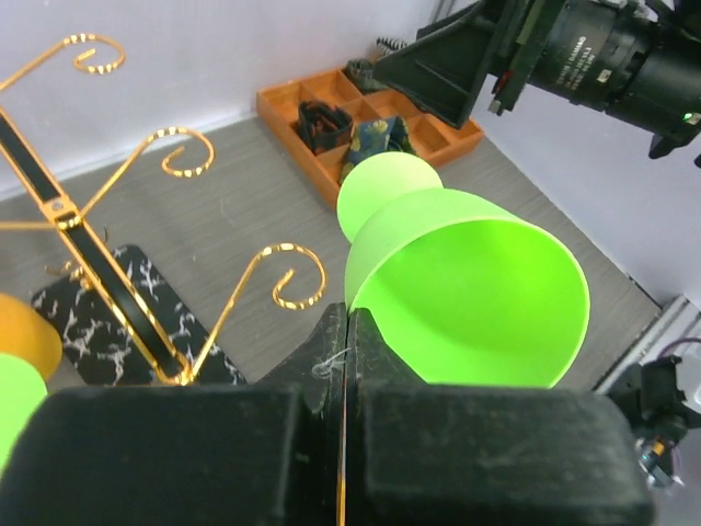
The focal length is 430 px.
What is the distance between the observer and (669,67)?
0.247 m

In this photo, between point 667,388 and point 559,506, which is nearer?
point 559,506

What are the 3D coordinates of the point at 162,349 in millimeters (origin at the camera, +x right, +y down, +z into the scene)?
(-128, 57, 291)

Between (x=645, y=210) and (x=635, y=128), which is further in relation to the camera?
(x=645, y=210)

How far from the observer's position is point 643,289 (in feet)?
2.733

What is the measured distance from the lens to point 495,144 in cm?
92.3

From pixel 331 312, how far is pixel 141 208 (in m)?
0.593

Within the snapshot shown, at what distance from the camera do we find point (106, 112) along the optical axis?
24.36 inches

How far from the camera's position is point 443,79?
27.8 cm

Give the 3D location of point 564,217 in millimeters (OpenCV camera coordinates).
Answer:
(415, -92, 827)

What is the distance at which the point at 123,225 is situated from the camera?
2.016ft

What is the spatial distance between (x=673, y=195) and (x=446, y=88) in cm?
65.9

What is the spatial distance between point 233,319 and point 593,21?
1.637ft

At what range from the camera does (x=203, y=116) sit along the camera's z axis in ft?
2.413

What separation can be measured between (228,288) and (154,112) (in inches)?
12.30

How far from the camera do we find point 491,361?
0.551ft

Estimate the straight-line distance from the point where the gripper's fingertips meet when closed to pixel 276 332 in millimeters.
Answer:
455

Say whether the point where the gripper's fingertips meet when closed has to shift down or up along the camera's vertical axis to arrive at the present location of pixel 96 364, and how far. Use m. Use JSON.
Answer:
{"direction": "down", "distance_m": 0.100}

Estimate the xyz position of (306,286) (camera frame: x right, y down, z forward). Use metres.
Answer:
(-0.065, 0.032, 0.631)

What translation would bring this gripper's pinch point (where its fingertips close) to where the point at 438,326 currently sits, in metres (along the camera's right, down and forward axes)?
(0.040, 0.010, 0.037)

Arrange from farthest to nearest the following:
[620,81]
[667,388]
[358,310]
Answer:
[667,388] → [620,81] → [358,310]

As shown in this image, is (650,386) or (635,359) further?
(635,359)

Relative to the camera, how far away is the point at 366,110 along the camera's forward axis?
799 millimetres

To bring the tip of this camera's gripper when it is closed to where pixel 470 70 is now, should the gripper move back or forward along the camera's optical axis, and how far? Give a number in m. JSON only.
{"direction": "forward", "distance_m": 0.118}

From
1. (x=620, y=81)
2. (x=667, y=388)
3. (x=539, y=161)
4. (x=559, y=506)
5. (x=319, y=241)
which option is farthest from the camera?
(x=539, y=161)

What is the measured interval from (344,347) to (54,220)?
28.8 cm

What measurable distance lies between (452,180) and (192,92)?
478mm
